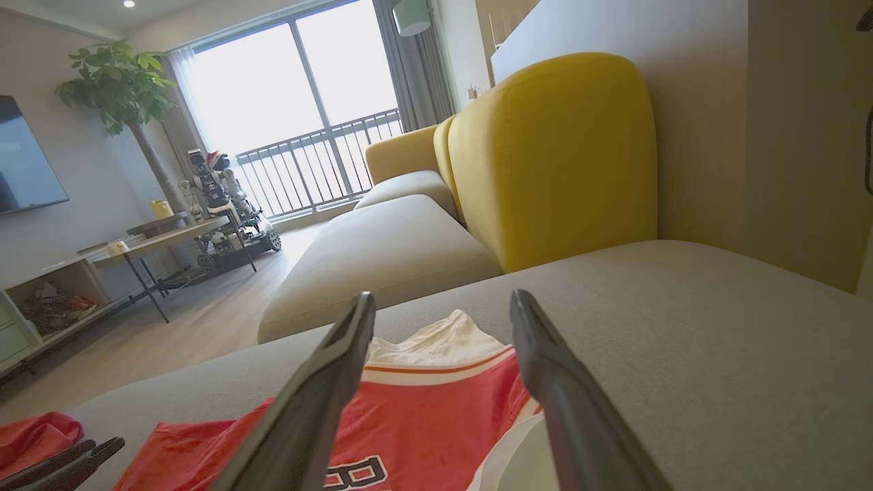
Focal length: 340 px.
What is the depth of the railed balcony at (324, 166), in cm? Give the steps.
True size ~ 71.5 cm
Edges: (314, 131), (334, 201)
Apparent size = sqrt((334 - 314)**2 + (201 - 131)**2) = 73 px
Distance from the camera = focal length * true size / apparent size = 340 * 71.5 / 73 = 333.0 cm
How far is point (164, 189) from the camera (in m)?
2.718
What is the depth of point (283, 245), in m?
2.944
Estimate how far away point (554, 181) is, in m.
0.627
